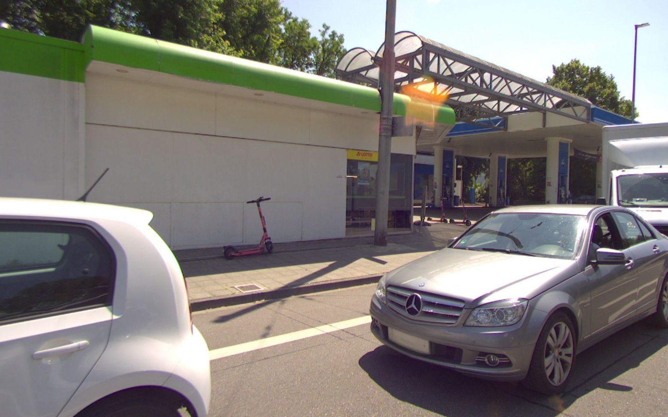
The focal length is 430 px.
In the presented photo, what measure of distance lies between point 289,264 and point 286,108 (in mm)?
4017

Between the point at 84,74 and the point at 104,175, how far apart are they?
5.85 feet

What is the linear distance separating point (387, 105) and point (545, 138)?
66.7ft

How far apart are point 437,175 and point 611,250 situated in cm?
2844

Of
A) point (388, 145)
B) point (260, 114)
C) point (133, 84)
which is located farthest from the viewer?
point (388, 145)

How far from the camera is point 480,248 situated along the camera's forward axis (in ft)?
14.4

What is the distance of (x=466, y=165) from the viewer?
163 feet

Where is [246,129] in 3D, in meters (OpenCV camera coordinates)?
(-1.99, -1.76, 9.93)

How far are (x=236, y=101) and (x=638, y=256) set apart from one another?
26.9 ft

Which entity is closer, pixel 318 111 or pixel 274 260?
pixel 274 260

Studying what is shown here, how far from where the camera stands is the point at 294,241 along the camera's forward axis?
35.6ft

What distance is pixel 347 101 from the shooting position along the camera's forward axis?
10.1m

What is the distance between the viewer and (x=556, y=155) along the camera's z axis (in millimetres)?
24917

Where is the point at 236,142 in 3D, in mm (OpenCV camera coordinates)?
(-2209, -1442, 9824)

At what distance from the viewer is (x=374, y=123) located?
1218 centimetres

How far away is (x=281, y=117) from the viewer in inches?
410

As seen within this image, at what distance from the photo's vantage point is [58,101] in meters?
7.62

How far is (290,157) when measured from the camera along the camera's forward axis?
420 inches

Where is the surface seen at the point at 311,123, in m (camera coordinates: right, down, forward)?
(-0.58, -2.11, 10.93)

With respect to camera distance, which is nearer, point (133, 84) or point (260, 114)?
point (133, 84)

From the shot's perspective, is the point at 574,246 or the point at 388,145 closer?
the point at 574,246

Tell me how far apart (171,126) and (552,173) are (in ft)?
75.9

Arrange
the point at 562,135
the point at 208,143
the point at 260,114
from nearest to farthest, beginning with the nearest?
the point at 208,143
the point at 260,114
the point at 562,135
